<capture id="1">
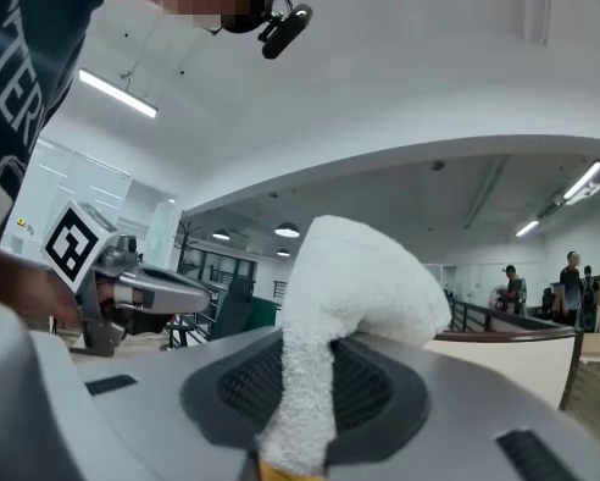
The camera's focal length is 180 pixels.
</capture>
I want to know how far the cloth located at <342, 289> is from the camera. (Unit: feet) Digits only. 0.3
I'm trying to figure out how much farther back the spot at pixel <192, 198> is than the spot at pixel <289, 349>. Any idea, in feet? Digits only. 9.1
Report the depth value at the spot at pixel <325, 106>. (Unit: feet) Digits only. 5.2
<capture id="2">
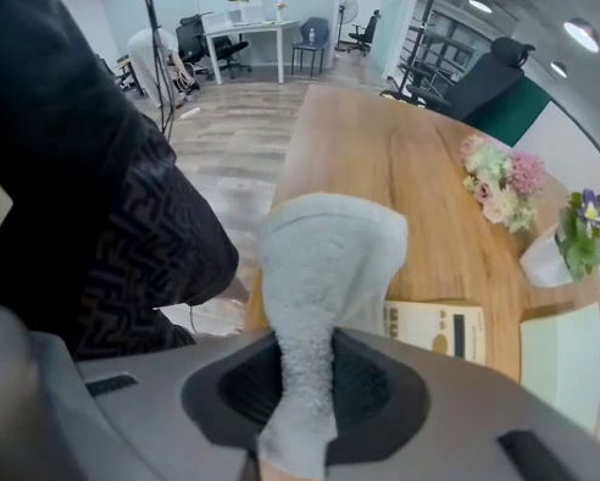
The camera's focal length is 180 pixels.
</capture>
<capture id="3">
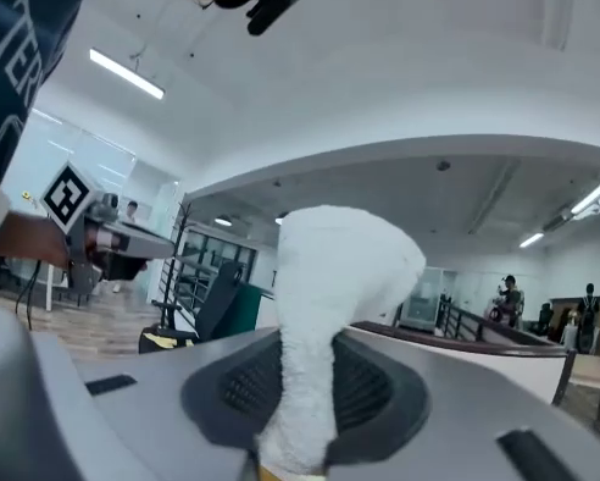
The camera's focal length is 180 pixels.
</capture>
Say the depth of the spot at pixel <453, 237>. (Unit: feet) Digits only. 11.8
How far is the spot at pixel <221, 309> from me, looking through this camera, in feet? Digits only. 4.3
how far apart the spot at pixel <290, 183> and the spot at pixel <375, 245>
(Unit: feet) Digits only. 12.0
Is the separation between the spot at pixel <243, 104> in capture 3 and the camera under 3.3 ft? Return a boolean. false
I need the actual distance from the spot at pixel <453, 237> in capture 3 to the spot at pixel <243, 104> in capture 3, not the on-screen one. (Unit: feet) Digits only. 16.9
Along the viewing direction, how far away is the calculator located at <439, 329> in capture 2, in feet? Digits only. 0.5
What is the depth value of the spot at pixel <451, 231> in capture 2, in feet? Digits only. 0.7
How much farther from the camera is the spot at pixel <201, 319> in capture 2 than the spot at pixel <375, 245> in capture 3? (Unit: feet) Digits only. 2.7
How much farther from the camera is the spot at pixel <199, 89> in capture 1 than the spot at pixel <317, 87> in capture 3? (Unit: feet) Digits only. 1.1
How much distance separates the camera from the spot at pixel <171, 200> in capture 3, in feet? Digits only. 9.6
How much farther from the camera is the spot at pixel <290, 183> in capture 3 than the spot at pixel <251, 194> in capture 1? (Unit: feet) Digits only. 4.8
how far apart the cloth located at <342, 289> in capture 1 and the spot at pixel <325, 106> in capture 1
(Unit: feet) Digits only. 6.7
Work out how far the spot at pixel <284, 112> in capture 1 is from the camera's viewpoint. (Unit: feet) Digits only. 6.3
